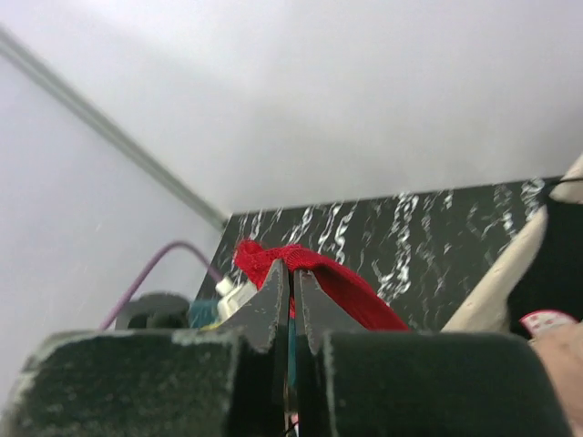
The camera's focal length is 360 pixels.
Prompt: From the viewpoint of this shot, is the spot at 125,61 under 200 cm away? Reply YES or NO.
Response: YES

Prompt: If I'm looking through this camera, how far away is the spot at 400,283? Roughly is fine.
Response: Around 62 cm

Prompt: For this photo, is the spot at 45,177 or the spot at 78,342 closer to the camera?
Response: The spot at 78,342

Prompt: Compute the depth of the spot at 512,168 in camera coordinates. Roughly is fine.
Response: Around 59 cm

